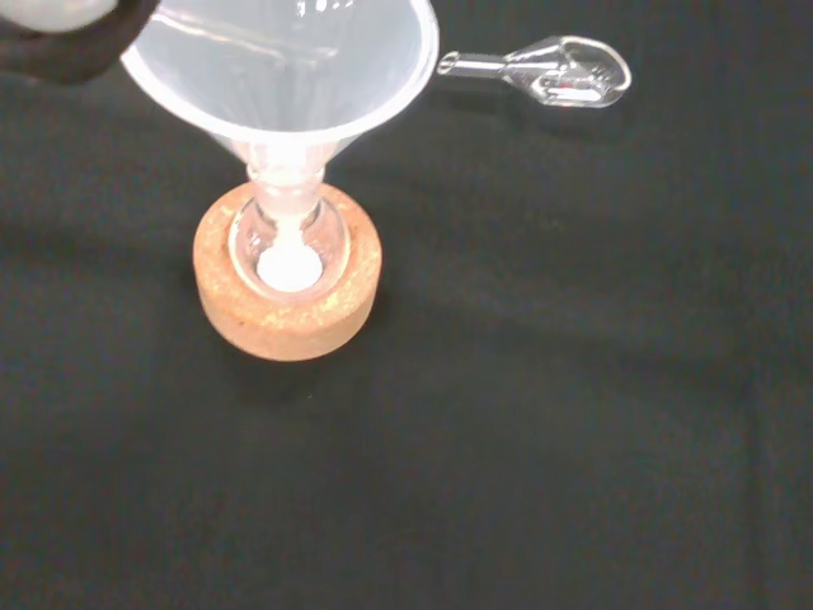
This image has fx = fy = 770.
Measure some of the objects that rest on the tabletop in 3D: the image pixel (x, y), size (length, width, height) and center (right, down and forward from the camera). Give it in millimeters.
- small pear-shaped glass flask: [576, 71]; [106, 32, 22]; [73, -129, 431] mm

